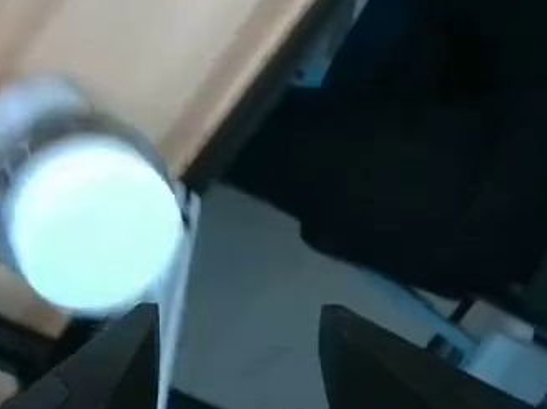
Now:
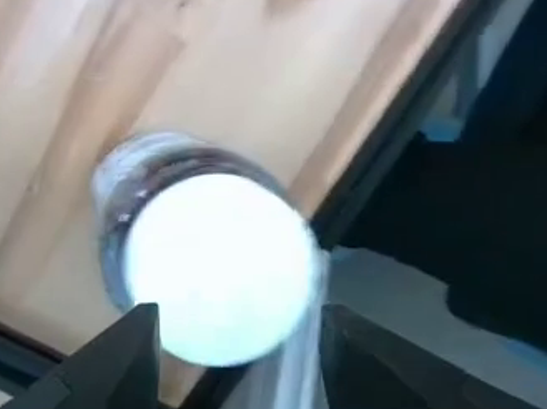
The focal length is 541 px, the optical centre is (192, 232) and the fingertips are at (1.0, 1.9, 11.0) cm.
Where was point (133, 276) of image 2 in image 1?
[20, 236]
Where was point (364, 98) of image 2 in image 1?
[242, 54]
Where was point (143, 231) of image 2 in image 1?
[31, 196]
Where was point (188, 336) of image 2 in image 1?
[67, 285]
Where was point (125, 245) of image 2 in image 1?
[9, 200]
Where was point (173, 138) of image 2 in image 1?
[59, 97]
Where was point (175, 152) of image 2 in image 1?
[59, 117]
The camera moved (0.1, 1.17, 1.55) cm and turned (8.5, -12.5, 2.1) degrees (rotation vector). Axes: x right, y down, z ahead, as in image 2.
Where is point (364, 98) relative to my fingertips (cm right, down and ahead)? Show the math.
Match in image 1: (242, 54)
Lens distortion: small
Without the rotation = (242, 54) rotated by (-8.5, 12.5, -2.1) degrees = (356, 130)
Parallax in y = 130 − 98 = 32 px
Pixels from centre = 130 − 232 = -102 px
Depth = (focal length × move down − pixels from centre × move ahead) / parallax = (541 × 1.17 − (-102) × 1.55) / 32 = (632.97 − (-158.1)) / 32 = 791.07 / 32 = 24.7 cm
Right of the camera = (x − centre x) × depth / focal length = (364 − 192) × 24.7 / 541 = 7.9 cm
Down from the camera = (y − centre y) × depth / focal length = (98 − 232) × 24.7 / 541 = -6.1 cm
Offset = (right, down, depth) − fingertips = (7.9, -6.1, 24.7) − (1.0, 1.9, 11.0) = (6.9, -8.0, 13.7) cm
Is that point where the fingertips would close? no
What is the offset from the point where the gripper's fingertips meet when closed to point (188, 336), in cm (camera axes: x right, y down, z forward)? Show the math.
Match in image 1: (67, 285)
Lens distortion: small
Without the rotation = (67, 285) rotated by (-8.5, 12.5, -2.1) degrees = (189, 368)
Parallax in y = 368 − 336 = 32 px
Pixels from centre = 368 − 232 = 136 px
Depth = (focal length × move down − pixels from centre × move ahead) / parallax = (541 × 1.17 − 136 × 1.55) / 32 = (632.97 − 210.8) / 32 = 422.17 / 32 = 13.2 cm
Right of the camera = (x − centre x) × depth / focal length = (188 − 192) × 13.2 / 541 = -0.1 cm
Down from the camera = (y − centre y) × depth / focal length = (336 − 232) × 13.2 / 541 = 2.5 cm
Offset = (right, down, depth) − fingertips = (-0.1, 2.5, 13.2) − (1.0, 1.9, 11.0) = (-1.1, 0.6, 2.2) cm
Is that point where the fingertips would close? no
